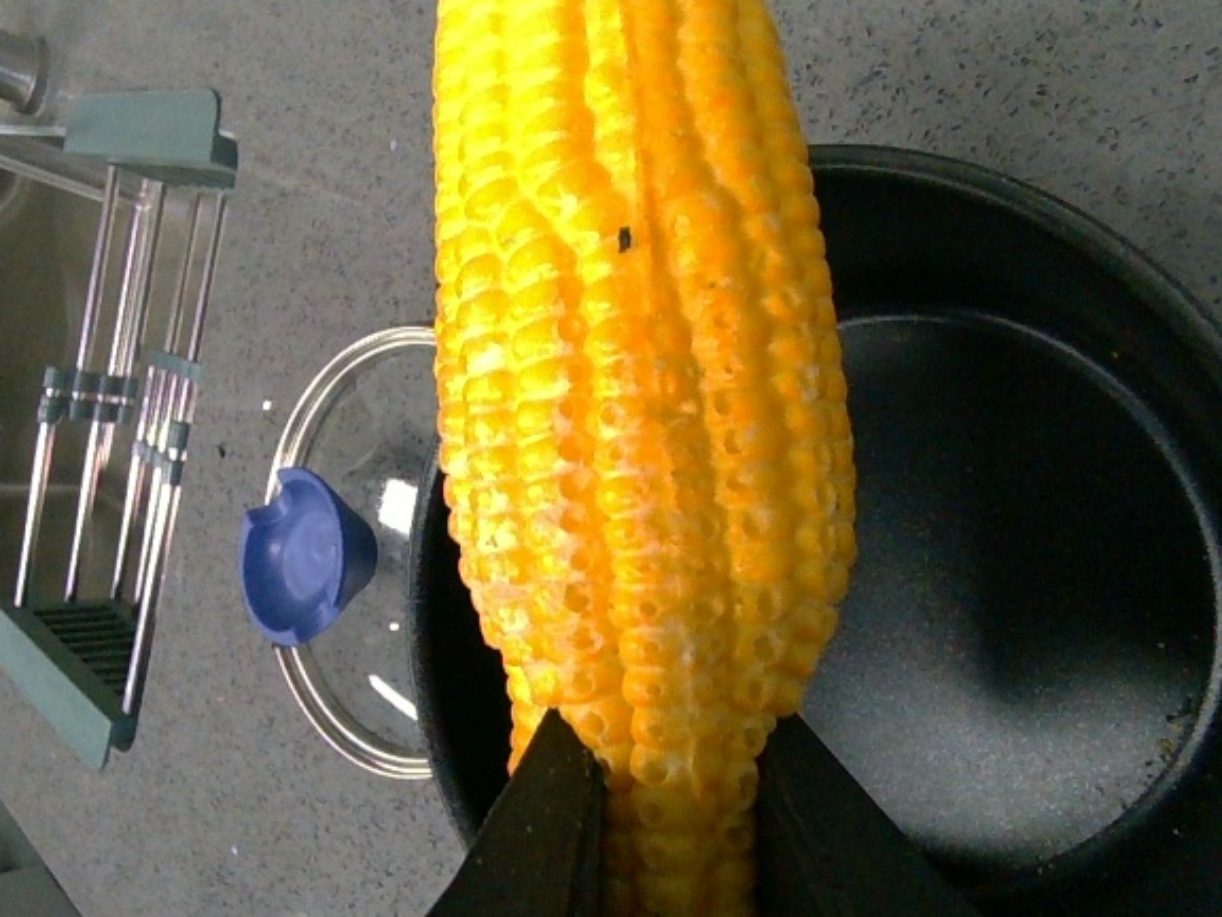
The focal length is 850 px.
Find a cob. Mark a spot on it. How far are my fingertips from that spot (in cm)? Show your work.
Where the fingertips would meet: at (636, 685), depth ~ 10.0 cm
Cob: at (633, 402), depth ~ 8.0 cm
Forward = object depth - fingertip depth = 8.0 - 10.0 = -2.0 cm
Right of the fingertips ~ -0.2 cm
Down from the fingertips ~ -3.1 cm
Distance = sqrt(forward**2 + right**2 + down**2) = sqrt((-2.0)**2 + (-0.2)**2 + (-3.1)**2) = 3.7 cm
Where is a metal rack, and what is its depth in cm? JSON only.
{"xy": [102, 402], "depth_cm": 53.7}
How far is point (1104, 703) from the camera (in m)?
0.178
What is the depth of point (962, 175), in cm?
13.0
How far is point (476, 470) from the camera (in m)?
0.089
